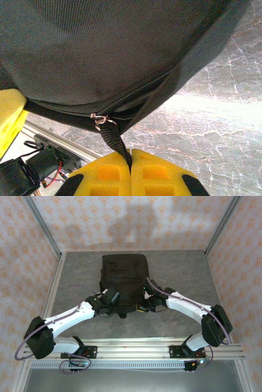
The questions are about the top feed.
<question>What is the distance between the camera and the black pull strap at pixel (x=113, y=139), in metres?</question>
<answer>0.091 metres</answer>
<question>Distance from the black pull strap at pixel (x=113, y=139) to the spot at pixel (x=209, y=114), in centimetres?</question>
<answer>10.8 centimetres</answer>
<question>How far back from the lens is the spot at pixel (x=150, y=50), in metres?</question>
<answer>0.115 metres</answer>
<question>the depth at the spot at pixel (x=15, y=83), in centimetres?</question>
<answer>13.5 centimetres</answer>
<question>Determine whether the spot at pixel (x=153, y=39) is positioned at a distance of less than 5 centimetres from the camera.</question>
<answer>no</answer>
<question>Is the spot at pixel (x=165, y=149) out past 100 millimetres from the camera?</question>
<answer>yes</answer>
